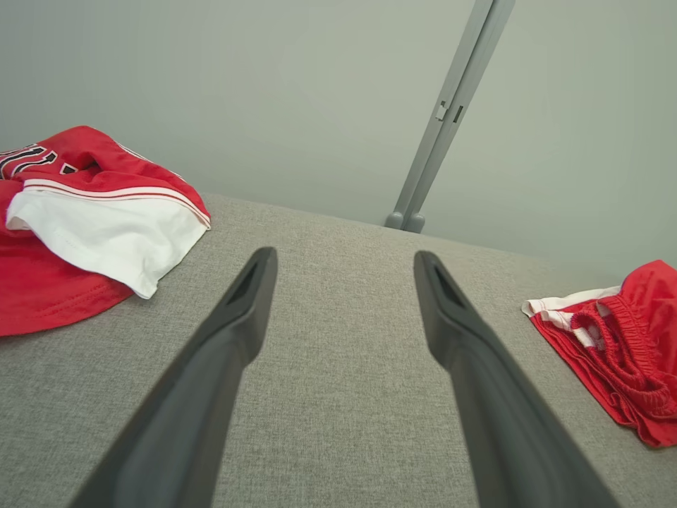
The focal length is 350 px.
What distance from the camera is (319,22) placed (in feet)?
1.625

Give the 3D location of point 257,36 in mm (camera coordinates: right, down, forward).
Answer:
(-120, -322, 492)

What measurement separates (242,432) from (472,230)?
0.710m

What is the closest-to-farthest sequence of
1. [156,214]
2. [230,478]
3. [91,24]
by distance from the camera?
[230,478], [156,214], [91,24]

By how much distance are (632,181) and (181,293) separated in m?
0.905

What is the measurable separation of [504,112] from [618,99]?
218mm

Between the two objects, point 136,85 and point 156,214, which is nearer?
point 156,214

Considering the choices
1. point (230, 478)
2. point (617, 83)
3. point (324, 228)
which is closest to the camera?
point (230, 478)

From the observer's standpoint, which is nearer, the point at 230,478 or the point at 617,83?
the point at 230,478

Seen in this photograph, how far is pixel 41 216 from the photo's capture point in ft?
0.713

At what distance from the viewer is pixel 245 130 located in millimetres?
577

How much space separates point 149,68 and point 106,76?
7.2 cm

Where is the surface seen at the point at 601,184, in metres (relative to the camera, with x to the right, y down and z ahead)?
(0.563, -0.149, 0.726)

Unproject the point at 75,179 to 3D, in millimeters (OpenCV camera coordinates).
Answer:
(-212, -60, 266)

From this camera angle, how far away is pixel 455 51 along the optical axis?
1.824ft

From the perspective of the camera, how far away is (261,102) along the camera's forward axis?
0.552 meters

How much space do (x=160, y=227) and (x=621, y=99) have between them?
2.645 ft

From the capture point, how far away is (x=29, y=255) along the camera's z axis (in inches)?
8.87

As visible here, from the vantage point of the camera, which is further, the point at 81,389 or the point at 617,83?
the point at 617,83

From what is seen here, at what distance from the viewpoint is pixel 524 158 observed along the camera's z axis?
2.248 ft

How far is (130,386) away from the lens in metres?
0.192

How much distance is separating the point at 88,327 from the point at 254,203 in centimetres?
23.2

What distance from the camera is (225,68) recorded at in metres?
0.512
